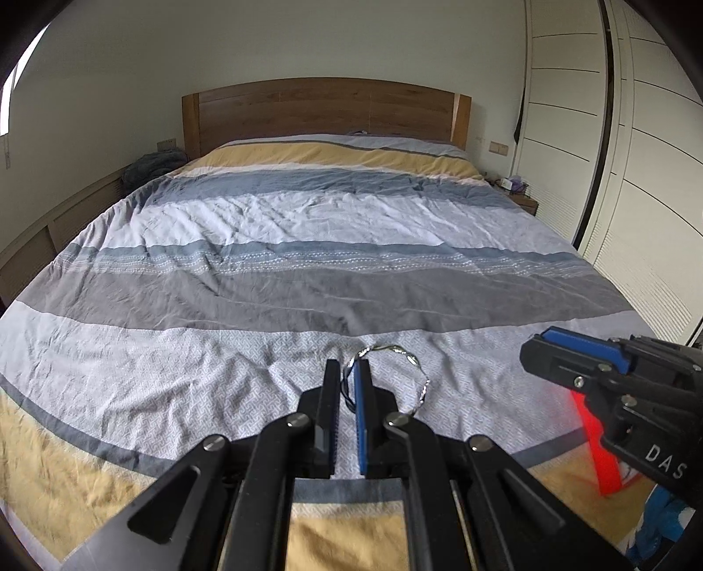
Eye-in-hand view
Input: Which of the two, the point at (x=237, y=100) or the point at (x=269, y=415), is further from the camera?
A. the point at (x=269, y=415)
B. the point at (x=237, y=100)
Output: B. the point at (x=237, y=100)
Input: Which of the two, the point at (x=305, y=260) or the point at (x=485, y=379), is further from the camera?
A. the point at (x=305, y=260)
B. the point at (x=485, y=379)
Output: A. the point at (x=305, y=260)
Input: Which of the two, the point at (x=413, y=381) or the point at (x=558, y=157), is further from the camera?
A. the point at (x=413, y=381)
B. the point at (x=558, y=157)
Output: B. the point at (x=558, y=157)
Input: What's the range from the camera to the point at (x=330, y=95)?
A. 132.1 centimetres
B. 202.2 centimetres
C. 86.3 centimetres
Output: A. 132.1 centimetres
